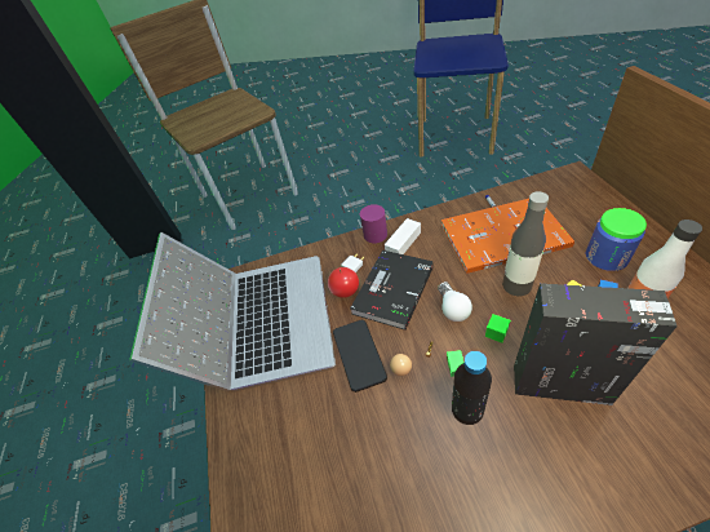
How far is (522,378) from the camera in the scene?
636 mm

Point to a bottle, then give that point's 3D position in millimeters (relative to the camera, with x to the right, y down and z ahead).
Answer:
(471, 389), at (169, 179, 568)

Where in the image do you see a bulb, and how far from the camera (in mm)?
(455, 304), 761 mm

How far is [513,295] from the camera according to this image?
82.0 centimetres

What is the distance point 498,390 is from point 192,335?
1.863ft

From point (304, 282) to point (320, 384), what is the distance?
254mm

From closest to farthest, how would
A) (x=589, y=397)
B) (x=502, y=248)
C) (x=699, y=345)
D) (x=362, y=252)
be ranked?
1. (x=589, y=397)
2. (x=699, y=345)
3. (x=502, y=248)
4. (x=362, y=252)

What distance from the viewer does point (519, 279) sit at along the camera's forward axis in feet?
2.562

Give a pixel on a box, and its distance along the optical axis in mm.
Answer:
[589,341], 529 mm

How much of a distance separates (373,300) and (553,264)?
39.9 centimetres

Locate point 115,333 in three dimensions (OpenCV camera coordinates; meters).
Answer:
(-1.008, 0.289, 1.723)

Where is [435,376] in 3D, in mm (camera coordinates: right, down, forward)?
(149, 203, 725)

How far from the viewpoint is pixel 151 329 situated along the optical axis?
0.697 meters

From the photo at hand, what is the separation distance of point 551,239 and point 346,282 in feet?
1.542

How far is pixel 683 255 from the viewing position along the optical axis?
60.2cm

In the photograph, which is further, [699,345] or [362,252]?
[362,252]

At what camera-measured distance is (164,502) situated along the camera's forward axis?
122.7cm

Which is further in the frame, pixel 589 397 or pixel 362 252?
pixel 362 252

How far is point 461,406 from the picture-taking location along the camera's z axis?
2.019 ft

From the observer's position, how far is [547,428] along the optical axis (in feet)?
2.081

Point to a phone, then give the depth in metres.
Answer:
(359,355), 0.769 metres
